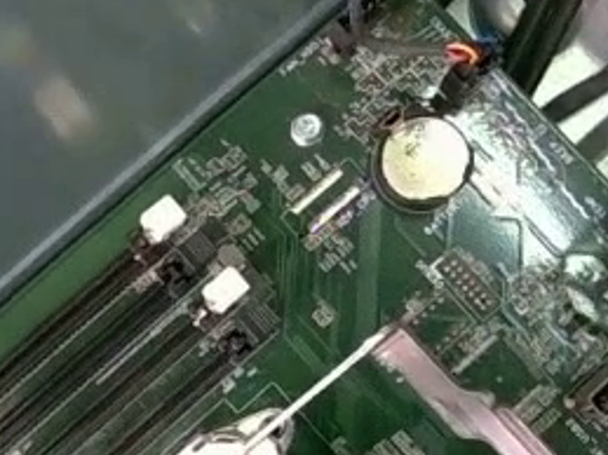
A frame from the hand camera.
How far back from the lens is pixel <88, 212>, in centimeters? about 21.0 cm
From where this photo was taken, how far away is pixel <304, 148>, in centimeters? about 22.1 cm
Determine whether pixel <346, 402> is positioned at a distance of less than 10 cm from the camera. nope
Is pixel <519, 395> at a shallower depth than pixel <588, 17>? yep
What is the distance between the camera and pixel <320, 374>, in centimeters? about 21.1 cm
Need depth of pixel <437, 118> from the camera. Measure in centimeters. about 21.7 cm
